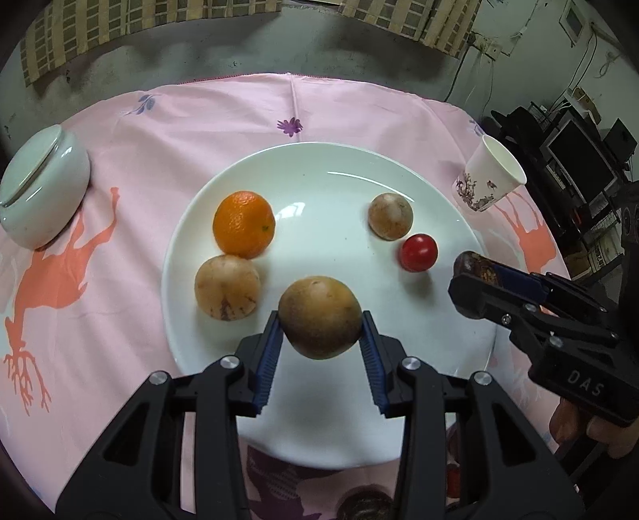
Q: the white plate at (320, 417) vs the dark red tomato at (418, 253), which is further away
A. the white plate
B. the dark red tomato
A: B
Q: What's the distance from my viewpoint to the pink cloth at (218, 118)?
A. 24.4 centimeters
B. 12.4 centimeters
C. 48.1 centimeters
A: A
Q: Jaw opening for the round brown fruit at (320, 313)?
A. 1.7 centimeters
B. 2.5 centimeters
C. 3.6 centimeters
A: C
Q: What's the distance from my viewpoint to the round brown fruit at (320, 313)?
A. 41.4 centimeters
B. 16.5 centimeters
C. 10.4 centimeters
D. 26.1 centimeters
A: C
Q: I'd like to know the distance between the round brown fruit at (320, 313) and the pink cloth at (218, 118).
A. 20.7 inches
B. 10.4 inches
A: B
